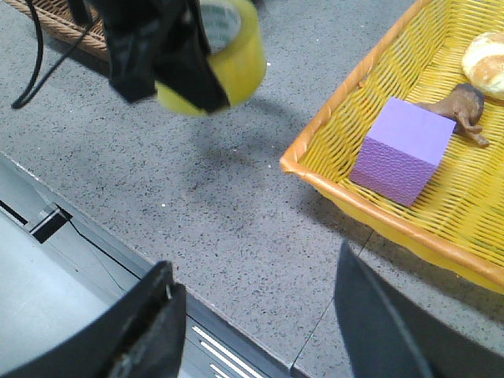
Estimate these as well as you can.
the purple block distance from viewpoint ... 0.316 m
point-to-point distance the bread roll @ (483, 57)–the yellow tape roll @ (230, 20) ... 0.290 m
the purple block @ (406, 141) ↔ the yellow basket @ (452, 227) distance ... 0.090 m
the purple block overall length ... 0.081 m
